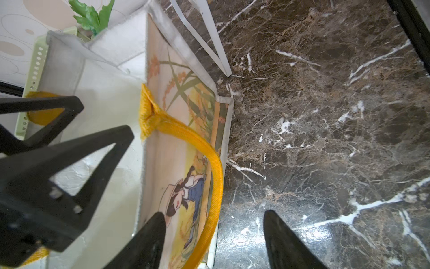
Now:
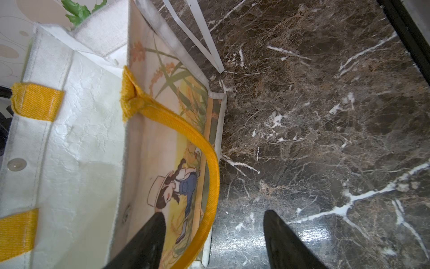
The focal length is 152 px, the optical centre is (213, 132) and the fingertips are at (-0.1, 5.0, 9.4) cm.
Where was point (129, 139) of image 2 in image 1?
[147, 156]
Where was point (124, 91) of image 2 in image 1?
[143, 110]
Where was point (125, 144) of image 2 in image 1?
[143, 162]
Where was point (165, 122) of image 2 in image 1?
[177, 134]
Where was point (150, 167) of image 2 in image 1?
[162, 177]
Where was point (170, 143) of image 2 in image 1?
[181, 152]
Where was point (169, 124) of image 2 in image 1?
[180, 136]
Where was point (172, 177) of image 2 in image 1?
[181, 185]
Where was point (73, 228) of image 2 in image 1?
[85, 232]
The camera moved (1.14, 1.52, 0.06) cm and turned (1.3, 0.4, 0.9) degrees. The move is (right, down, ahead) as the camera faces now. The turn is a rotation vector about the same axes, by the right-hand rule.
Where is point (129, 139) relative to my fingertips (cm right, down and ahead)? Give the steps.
Same point in image 1: (147, 156)
Lens distortion: small
With the camera's turn undone = (147, 156) rotated by (-1.3, -0.4, -0.9) degrees = (146, 161)
Parallax in y = 161 − 139 = 22 px
Pixels from centre = 161 − 132 = 29 px
Depth = (focal length × move down − pixels from centre × move ahead) / parallax = (152 × 1.52 − 29 × 0.06) / 22 = (231.04 − 1.74) / 22 = 229.3 / 22 = 10.4 cm
Right of the camera = (x − centre x) × depth / focal length = (129 − 213) × 10.4 / 152 = -5.7 cm
Down from the camera = (y − centre y) × depth / focal length = (139 − 132) × 10.4 / 152 = 0.5 cm
From the fingertips = (right, down, depth) − fingertips = (-5.7, 0.5, 10.4) − (-0.1, 5.0, 9.4) = (-5.6, -4.5, 1.0) cm
Between the fingers? no
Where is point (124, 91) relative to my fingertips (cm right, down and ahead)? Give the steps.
Same point in image 1: (143, 110)
Lens distortion: small
With the camera's turn undone = (143, 110) rotated by (-1.3, -0.4, -0.9) degrees = (142, 115)
Parallax in y = 115 − 91 = 24 px
Pixels from centre = 115 − 132 = -17 px
Depth = (focal length × move down − pixels from centre × move ahead) / parallax = (152 × 1.52 − (-17) × 0.06) / 24 = (231.04 − (-1.02)) / 24 = 232.06 / 24 = 9.7 cm
Right of the camera ≈ -5.7 cm
Down from the camera ≈ -2.4 cm
From the fingertips = (right, down, depth) − fingertips = (-5.7, -2.4, 9.7) − (-0.1, 5.0, 9.4) = (-5.6, -7.4, 0.3) cm
Between the fingers? no
